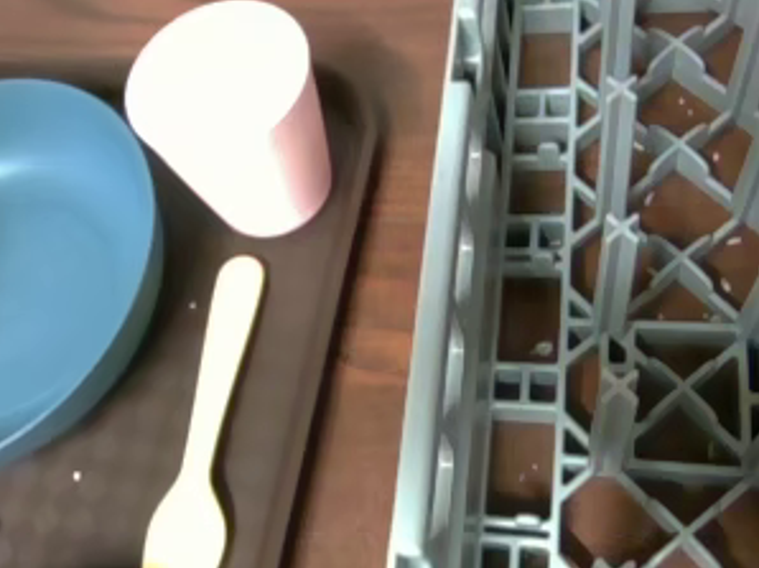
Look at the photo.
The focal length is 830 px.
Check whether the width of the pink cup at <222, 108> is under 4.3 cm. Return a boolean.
False
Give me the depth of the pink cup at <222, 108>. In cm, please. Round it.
33 cm from the camera.
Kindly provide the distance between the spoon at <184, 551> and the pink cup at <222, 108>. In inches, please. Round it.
It comes to 7 in.
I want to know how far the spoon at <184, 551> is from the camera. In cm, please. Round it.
Depth: 33 cm.
